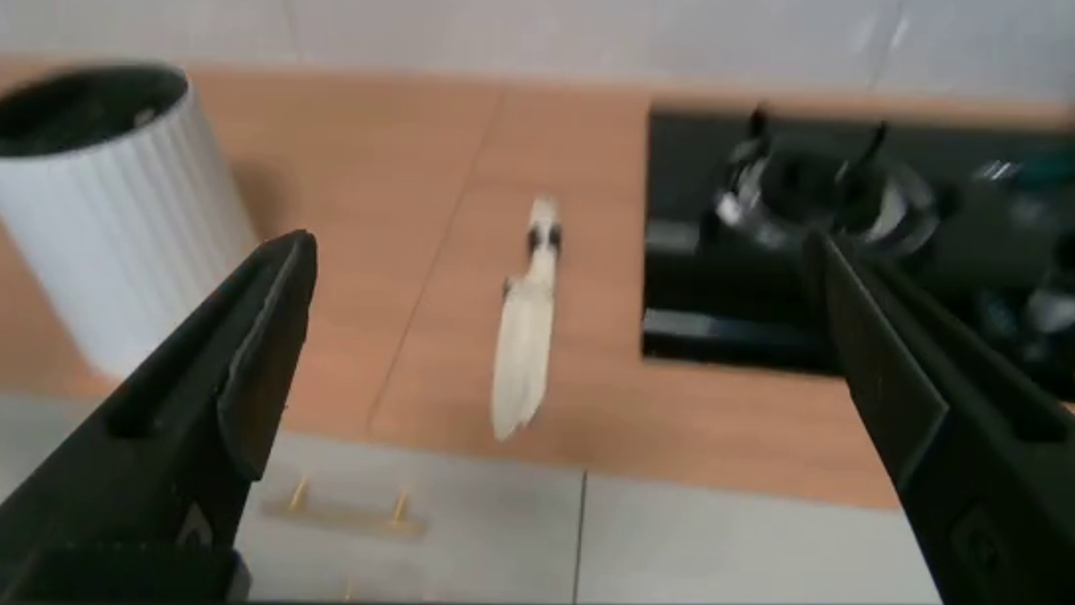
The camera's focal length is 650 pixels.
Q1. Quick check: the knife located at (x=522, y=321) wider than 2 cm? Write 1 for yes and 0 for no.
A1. 1

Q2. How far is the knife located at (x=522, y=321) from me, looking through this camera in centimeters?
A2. 52.1 cm

